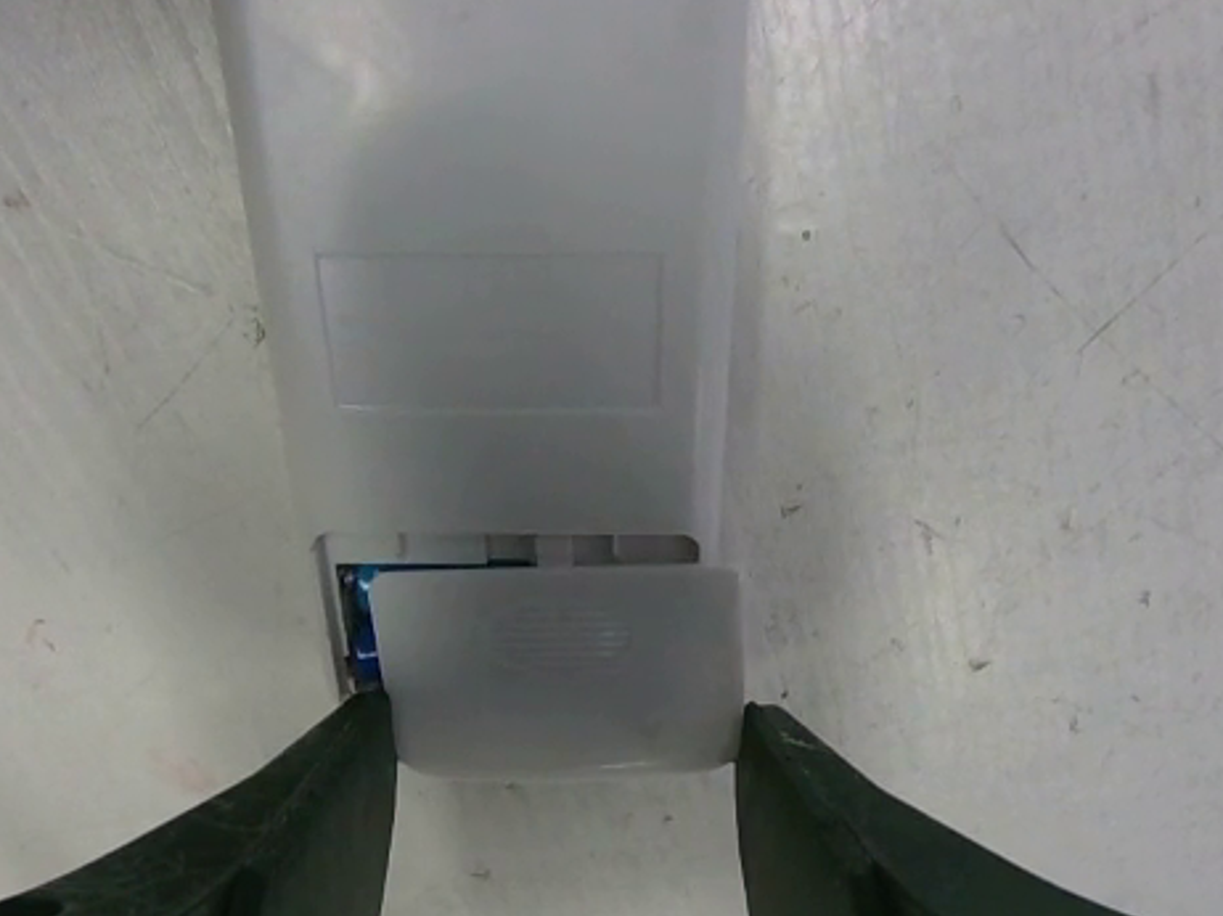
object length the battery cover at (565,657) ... 4.8 cm
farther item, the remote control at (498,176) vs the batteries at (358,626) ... The batteries
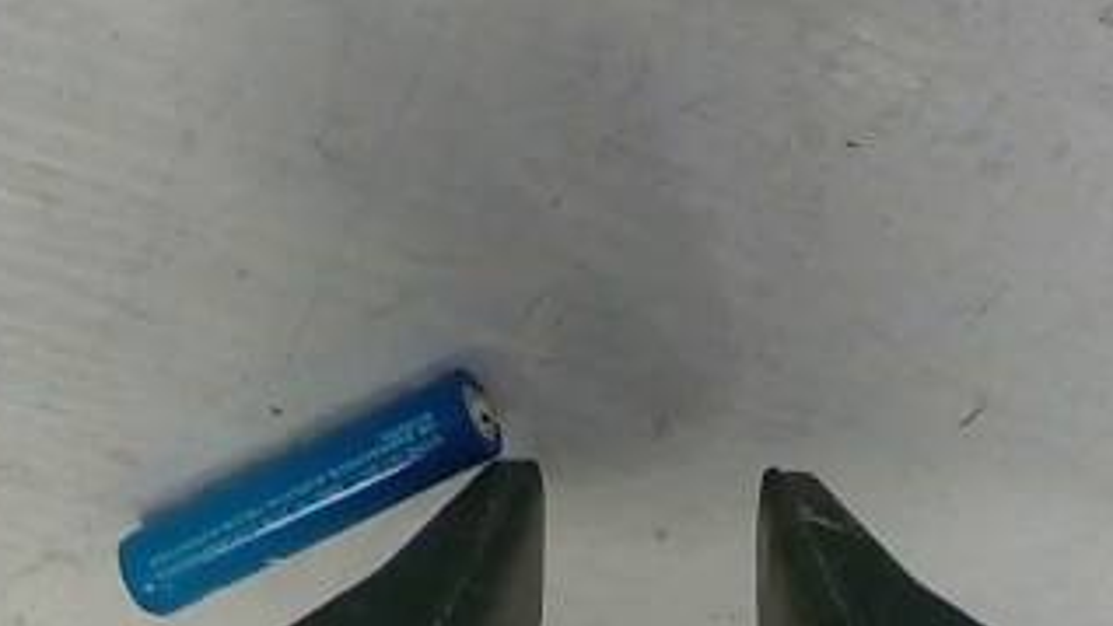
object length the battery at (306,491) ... 4.3 cm
